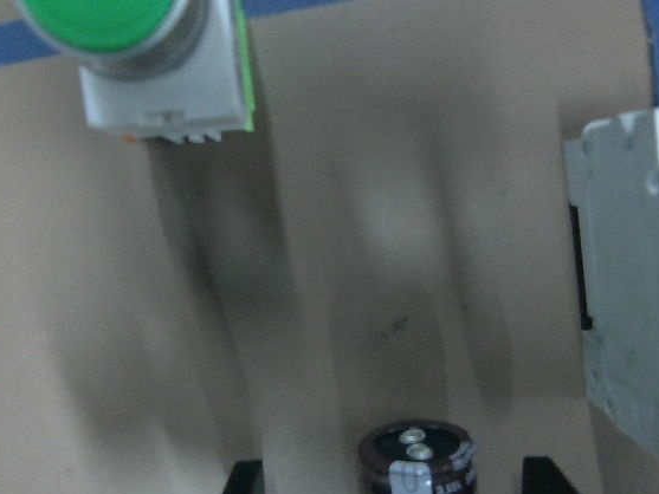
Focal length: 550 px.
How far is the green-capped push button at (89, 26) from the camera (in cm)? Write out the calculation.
Physical span ≈ 1.7 cm
Opposite edges: (40, 26), (160, 26)
Apparent span = 160 - 40 = 120 px
Distance from the camera = focal length · physical span / apparent span = 550 · 1.7 / 120 = 7.8 cm
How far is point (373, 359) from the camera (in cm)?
15.5
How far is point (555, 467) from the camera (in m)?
0.143
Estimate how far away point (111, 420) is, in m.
0.153
